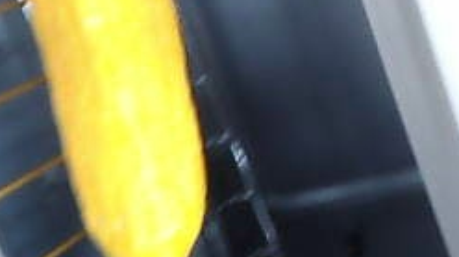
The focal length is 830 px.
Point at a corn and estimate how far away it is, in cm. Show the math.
Location: (102, 37)
Edge pixels: (42, 60), (183, 34)
Span in pixels = sqrt((183 - 42)**2 + (60 - 34)**2) = 143 px
Physical span ~ 4.0 cm
Depth = focal length * physical span / span in pixels = 830 * 4.0 / 143 = 23.2 cm
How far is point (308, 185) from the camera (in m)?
0.393
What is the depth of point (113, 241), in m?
0.231
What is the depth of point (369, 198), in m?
0.382
